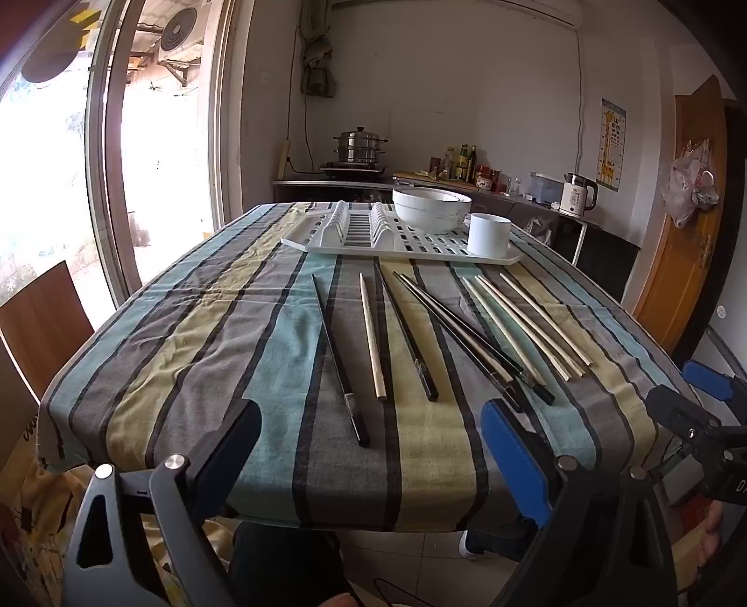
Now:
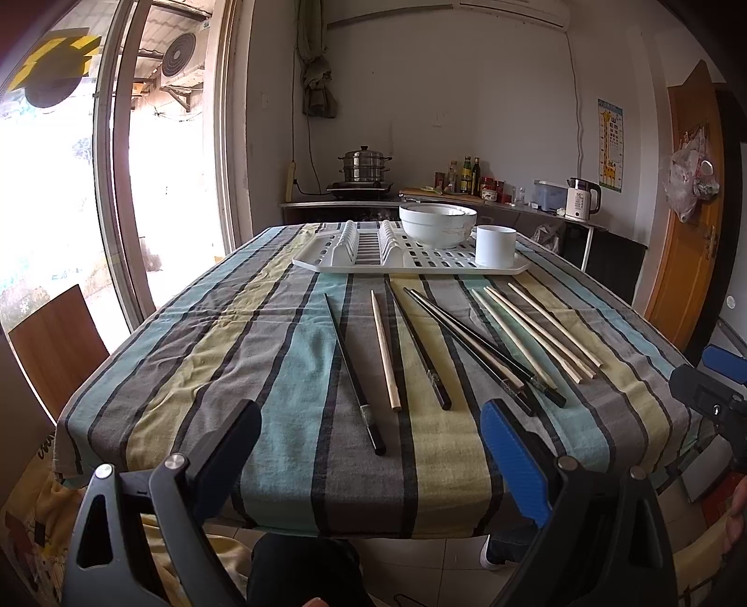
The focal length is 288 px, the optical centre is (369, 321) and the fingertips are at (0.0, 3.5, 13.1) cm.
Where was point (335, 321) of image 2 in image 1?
[322, 303]
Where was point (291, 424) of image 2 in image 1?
[273, 411]
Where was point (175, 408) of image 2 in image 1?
[156, 391]
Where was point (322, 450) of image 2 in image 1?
[304, 439]
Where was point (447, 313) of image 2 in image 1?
[437, 300]
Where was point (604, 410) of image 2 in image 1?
[592, 410]
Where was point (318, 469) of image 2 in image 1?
[300, 460]
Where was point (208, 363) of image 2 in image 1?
[191, 344]
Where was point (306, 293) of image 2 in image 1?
[293, 273]
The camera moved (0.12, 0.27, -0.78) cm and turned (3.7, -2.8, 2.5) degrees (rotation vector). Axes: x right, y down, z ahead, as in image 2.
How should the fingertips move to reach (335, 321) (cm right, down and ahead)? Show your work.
In image 1: (322, 303)
Lens distortion: small
With the camera's turn undone = (322, 303) rotated by (-3.7, 2.8, -2.5) degrees = (336, 323)
Shift in y = 323 - 321 = 2 px, too small to triangulate
Estimated depth ≈ 29.6 cm
Right of the camera = (x - centre x) × depth / focal length = (335 - 369) × 29.6 / 288 = -3.5 cm
Down from the camera = (y - centre y) × depth / focal length = (321 - 321) × 29.6 / 288 = 0.0 cm
From the fingertips = (right, down, depth) - fingertips = (-3.5, 0.0, 29.6) - (0.0, 3.5, 13.1) = (-3.5, -3.5, 16.5) cm
Would the fingertips close on that exact spot? no
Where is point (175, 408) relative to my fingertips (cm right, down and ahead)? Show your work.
In image 1: (156, 391)
Lens distortion: too large to triangulate
Estimated depth ≈ 17.7 cm
Right of the camera ≈ -14.8 cm
Down from the camera ≈ 6.7 cm
From the fingertips = (right, down, depth) - fingertips = (-14.8, 6.7, 17.7) - (0.0, 3.5, 13.1) = (-14.8, 3.2, 4.6) cm
Would the fingertips close on that exact spot? no
